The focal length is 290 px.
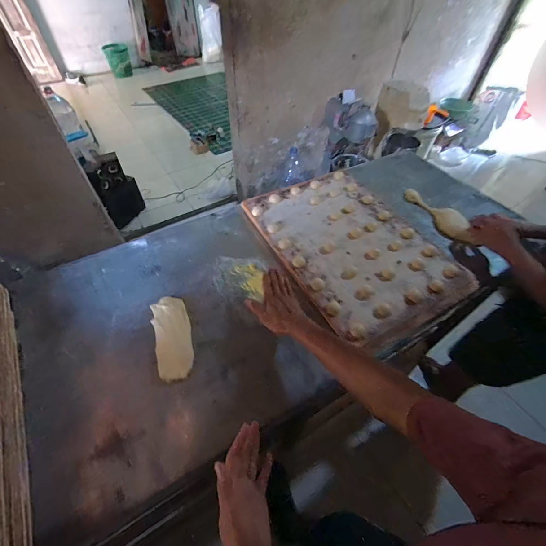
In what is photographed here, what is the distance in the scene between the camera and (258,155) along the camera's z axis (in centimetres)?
200.9

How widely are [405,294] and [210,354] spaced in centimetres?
49.2

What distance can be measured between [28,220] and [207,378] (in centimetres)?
149.2

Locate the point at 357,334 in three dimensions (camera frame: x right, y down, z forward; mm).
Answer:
(192, 140, 654)

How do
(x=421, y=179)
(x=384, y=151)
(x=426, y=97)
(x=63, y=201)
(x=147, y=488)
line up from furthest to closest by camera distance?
1. (x=384, y=151)
2. (x=426, y=97)
3. (x=63, y=201)
4. (x=421, y=179)
5. (x=147, y=488)

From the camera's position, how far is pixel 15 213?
4.715 ft

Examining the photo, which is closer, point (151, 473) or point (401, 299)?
point (151, 473)

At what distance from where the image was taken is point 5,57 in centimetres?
120.4

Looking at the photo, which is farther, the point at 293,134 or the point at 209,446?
the point at 293,134

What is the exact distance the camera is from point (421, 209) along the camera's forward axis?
0.989 m

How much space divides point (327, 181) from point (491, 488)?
0.932 m

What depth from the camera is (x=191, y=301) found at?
73.8cm

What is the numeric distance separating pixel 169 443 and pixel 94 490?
0.129 meters

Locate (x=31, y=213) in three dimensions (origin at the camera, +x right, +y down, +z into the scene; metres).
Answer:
(-1.239, -0.305, 1.483)

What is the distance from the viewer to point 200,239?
0.855 meters

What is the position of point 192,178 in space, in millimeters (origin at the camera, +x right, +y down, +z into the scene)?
(-682, -804, 2443)

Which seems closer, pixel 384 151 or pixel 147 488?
pixel 147 488

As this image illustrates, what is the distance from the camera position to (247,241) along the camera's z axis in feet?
2.833

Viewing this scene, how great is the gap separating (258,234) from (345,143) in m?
1.604

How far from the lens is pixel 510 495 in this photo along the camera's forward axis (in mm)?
281

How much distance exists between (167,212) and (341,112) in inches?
57.21

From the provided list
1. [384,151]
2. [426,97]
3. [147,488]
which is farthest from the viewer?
[384,151]

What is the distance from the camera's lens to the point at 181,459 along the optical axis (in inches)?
21.79
